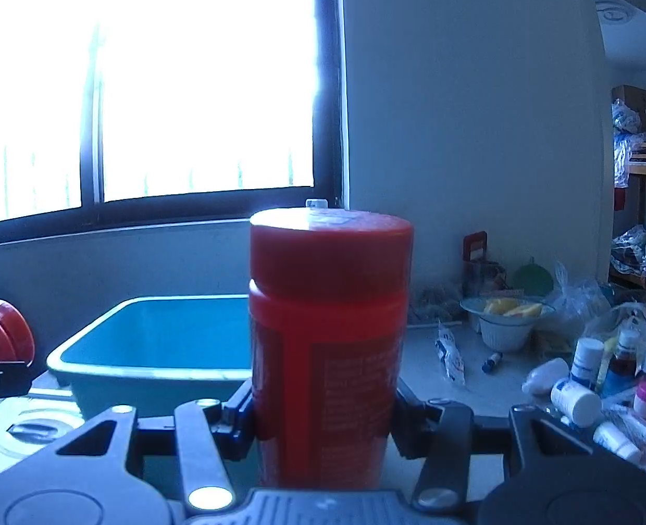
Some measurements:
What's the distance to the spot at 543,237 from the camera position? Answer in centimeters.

89.5 cm.

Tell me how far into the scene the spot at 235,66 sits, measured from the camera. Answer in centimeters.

95.4 cm.

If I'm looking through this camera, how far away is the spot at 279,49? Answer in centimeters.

95.4 cm.

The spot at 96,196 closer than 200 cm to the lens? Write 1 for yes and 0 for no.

1

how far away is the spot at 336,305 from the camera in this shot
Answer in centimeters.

8.3 cm.

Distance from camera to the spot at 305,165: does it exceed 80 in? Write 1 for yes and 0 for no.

0

